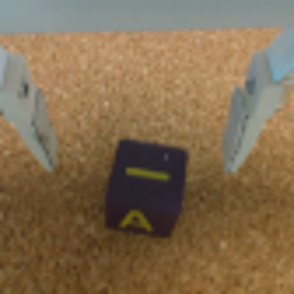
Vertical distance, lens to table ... 185 mm
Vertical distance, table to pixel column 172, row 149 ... 36 mm
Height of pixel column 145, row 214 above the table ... 27 mm
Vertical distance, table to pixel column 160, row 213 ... 31 mm
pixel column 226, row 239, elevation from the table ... 0 mm
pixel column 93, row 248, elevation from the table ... 0 mm
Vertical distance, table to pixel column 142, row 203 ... 35 mm
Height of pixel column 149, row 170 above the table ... 36 mm
